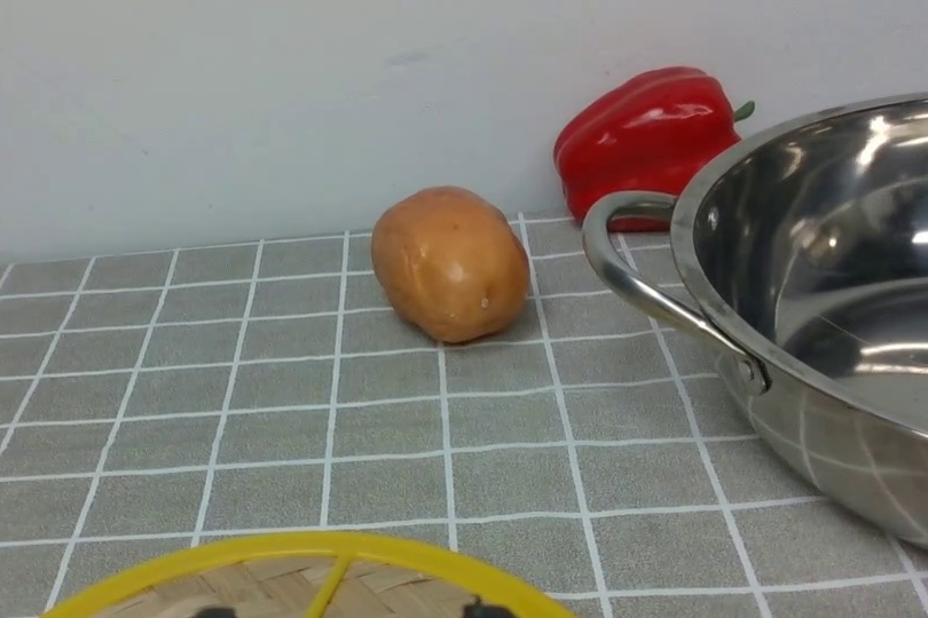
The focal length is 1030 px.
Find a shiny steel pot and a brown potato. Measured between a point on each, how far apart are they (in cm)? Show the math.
Shiny steel pot: at (866, 221), depth: about 43.3 cm
Brown potato: at (448, 255), depth: about 42.8 cm
Offset across the image: about 17.5 cm
Depth offset = 43.3 - 42.8 = 0.5 cm
Distance = sqrt(offset across the image^2 + depth offset^2) = sqrt(17.5^2 + 0.5^2) = 17.5 cm
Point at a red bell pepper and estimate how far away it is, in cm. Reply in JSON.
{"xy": [637, 144], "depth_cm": 48.4}
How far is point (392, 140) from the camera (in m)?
0.541
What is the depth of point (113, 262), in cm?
57.5
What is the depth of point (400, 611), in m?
0.281
